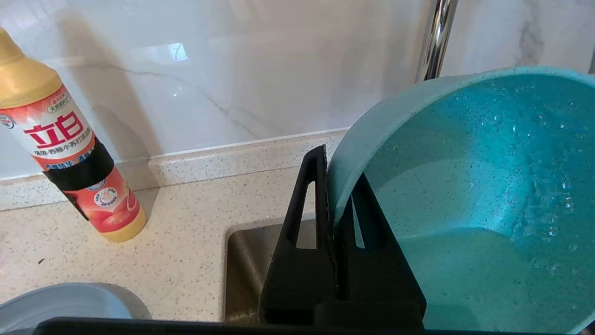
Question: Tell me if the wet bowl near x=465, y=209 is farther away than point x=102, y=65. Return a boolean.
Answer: False

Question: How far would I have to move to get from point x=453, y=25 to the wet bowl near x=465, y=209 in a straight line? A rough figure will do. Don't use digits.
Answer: Thirty centimetres.

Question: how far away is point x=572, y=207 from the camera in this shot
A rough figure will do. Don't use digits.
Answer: Twelve centimetres.

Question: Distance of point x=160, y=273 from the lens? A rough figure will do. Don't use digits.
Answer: Thirty-four centimetres.

